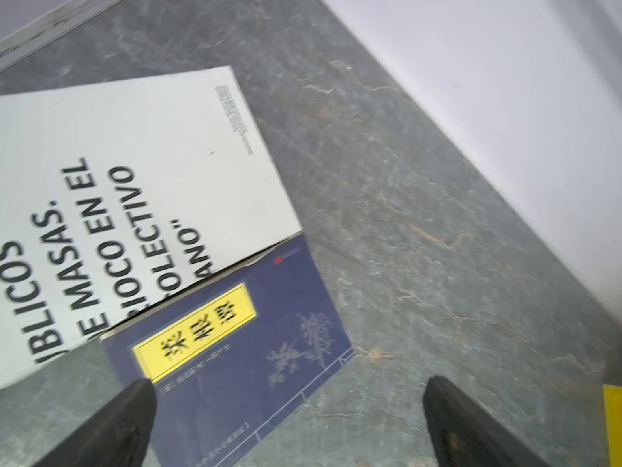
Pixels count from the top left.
<question>How big is the sideways gap from the hand to the blue book near (243, 344), and which way?</question>
<answer>Roughly 1.3 in left for the blue book near (243, 344).</answer>
<question>Does the larger white book near (91, 195) lie on the left-hand or right-hand side of the gripper?</question>
<answer>Looks like left.</answer>
<question>Report the distance the larger white book near (91, 195) lies ahead of the fingertips along the gripper's heading.</question>
<answer>Approximately 4.7 in.</answer>
<question>How far in front of the end effector tip, along its axis, is the blue book near (243, 344)?</question>
<answer>The blue book near (243, 344): 4.3 in.</answer>
<question>Tell me the up/down offset of the larger white book near (91, 195) relative to the end effector's line of sight in the wrist image.</question>
<answer>You need 1.2 in up.</answer>
